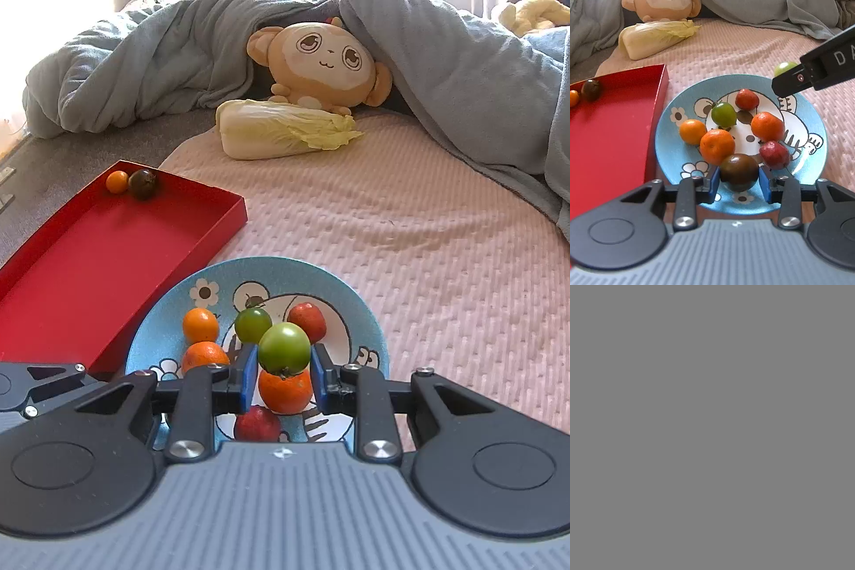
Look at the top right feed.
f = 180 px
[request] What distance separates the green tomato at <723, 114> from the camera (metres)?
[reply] 0.222
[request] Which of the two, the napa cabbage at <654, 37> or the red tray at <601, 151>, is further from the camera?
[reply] napa cabbage
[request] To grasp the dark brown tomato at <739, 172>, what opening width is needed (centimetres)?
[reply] 3.3
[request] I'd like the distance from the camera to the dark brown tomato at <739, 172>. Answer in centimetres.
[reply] 14.4
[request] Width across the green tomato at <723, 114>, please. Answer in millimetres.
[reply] 30
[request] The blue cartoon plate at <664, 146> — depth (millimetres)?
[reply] 191
